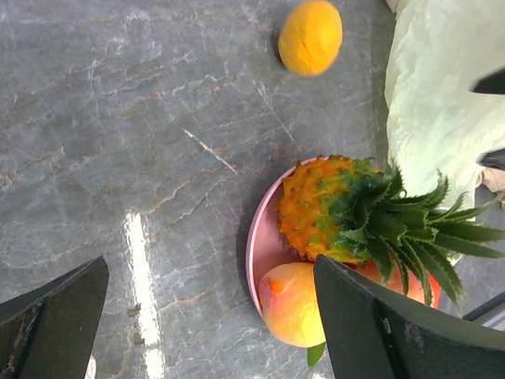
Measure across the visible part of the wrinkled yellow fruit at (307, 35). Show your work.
True size ≈ 5.6 cm
Opposite edges: (284, 24), (338, 50)
Apparent size = √((338 - 284)² + (50 - 24)²) = 60 px
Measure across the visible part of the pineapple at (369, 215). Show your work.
True size ≈ 16.1 cm
Opposite edges: (282, 184), (483, 257)
Apparent size = √((483 - 282)² + (257 - 184)²) = 214 px
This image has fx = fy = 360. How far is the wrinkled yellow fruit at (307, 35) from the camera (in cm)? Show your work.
Depth = focal length × true size / apparent size = 360 × 5.6 / 60 = 33.6 cm
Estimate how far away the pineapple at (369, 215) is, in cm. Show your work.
Depth = focal length × true size / apparent size = 360 × 16.1 / 214 = 27.1 cm
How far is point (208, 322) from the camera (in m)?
0.346
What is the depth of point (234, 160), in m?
0.349
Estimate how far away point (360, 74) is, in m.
0.438
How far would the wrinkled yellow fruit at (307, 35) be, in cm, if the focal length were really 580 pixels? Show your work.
Depth = focal length × true size / apparent size = 580 × 5.6 / 60 = 54.1 cm
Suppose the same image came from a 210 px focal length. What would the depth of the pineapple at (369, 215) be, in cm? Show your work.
Depth = focal length × true size / apparent size = 210 × 16.1 / 214 = 15.8 cm
